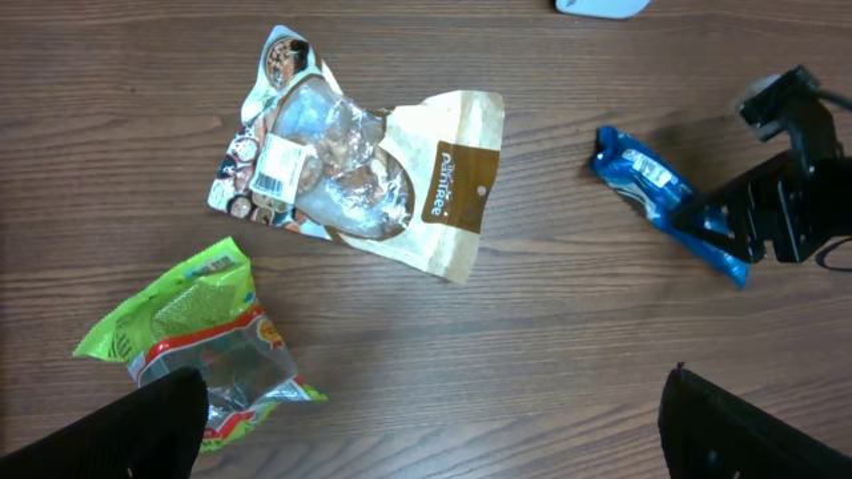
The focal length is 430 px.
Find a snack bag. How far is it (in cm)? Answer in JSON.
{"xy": [370, 180], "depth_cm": 35.6}
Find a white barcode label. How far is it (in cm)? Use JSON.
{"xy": [276, 170], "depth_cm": 34.2}
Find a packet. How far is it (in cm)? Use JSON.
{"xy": [629, 165], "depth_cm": 39.0}
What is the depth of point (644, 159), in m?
0.392
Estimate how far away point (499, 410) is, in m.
0.392
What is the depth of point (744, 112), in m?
0.326
